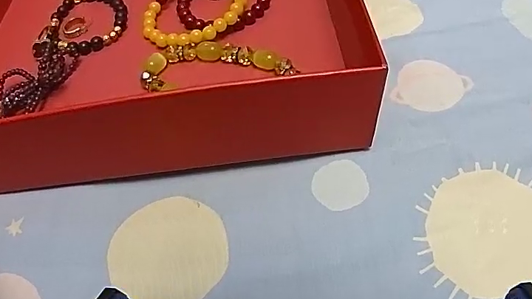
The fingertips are 39 millimetres off the table.
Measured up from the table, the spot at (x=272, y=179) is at 0 millimetres.
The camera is 167 millimetres above the table.
